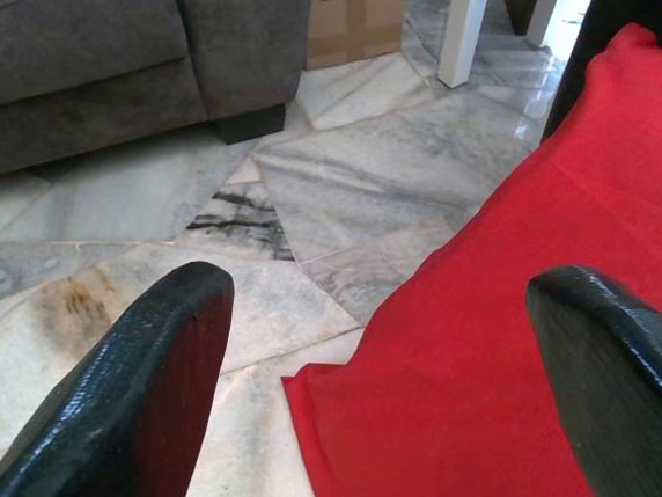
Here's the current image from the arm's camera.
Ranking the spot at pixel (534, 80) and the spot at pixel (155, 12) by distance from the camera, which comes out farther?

The spot at pixel (534, 80) lies farther out.

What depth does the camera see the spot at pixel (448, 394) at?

Its depth is about 40.2 cm.

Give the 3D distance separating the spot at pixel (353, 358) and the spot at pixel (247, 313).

That's roughly 24.9 cm.

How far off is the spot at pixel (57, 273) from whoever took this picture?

Somewhere near 76.6 cm.

